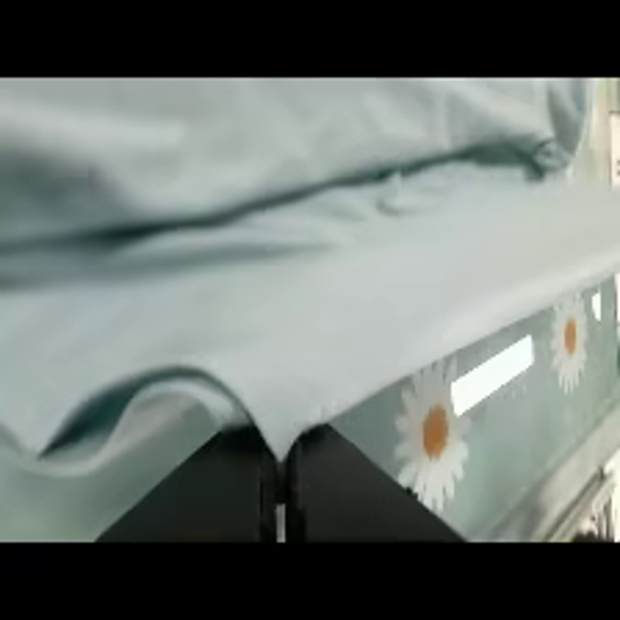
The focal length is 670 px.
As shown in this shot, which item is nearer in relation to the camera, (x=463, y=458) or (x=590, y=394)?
(x=463, y=458)

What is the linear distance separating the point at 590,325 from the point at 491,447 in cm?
30.1

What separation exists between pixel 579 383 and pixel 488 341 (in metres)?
0.256

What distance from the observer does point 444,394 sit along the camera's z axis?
53.1 centimetres

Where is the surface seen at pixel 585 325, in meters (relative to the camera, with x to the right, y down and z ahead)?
(0.355, 0.006, 0.795)

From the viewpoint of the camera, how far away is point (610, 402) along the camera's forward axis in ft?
2.872

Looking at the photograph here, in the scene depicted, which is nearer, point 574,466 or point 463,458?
point 463,458

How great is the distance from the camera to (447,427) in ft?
1.755

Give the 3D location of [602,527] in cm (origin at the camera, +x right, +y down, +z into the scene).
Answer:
(39.2, 25.9, 83.2)

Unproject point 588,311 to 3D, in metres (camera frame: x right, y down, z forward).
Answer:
(0.361, -0.011, 0.802)

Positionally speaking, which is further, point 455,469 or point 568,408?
point 568,408

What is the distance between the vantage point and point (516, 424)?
2.098 ft

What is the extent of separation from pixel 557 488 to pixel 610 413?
8.23 inches

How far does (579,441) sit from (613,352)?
0.551 ft

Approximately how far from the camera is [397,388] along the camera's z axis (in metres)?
0.479

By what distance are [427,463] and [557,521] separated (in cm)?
30.4

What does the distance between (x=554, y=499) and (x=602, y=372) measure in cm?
21.3

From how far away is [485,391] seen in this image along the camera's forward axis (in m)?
0.588

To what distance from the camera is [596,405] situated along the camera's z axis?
82.9 centimetres

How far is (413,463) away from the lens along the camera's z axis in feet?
1.628

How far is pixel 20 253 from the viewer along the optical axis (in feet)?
0.881
